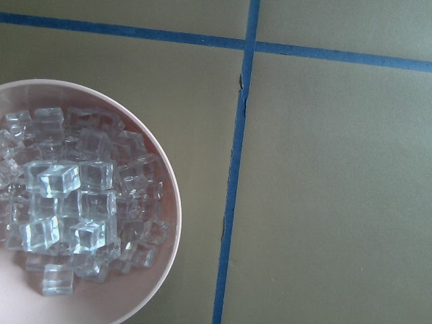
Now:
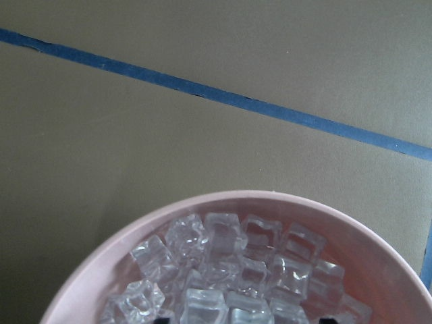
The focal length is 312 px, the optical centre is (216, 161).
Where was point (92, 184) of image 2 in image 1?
out of view
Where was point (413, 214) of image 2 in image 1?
[222, 93]
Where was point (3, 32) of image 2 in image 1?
out of view
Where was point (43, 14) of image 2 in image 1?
out of view
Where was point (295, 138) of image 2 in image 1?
[122, 47]
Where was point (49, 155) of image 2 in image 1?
out of view
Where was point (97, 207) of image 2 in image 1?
out of view
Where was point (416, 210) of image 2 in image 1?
[225, 89]
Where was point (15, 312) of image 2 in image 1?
out of view
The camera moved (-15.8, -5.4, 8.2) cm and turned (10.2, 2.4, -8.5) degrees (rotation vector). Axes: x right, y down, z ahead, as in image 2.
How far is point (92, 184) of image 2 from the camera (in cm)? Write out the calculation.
Match in image 1: out of view, so can't triangulate
Depth by eye ≈ 23.7 cm
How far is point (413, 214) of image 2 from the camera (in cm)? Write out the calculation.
Match in image 1: (222, 93)
Lens distortion: small
Corrected for the turn = (222, 93) rotated by (-10.2, -2.4, 8.5) degrees = (215, 150)
Shift in x = 215 - 413 = -198 px
Pixels from centre = 215 - 216 = -1 px
Depth = (focal length * move right - pixels from centre * move ahead) / shift = (312 * (-15.8) - (-1) * 8.2) / (-198) = (-4929.6 - (-8.2)) / (-198) = -4921.4 / (-198) = 24.9 cm
